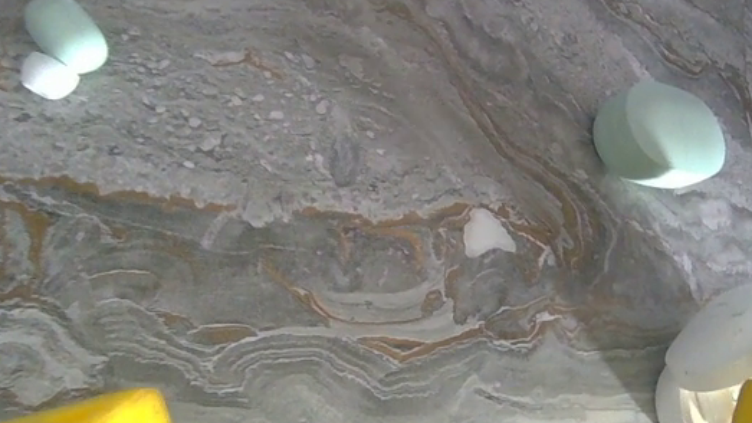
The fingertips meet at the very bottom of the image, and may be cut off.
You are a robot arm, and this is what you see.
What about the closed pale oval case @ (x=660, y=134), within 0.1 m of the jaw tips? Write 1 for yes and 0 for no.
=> 0
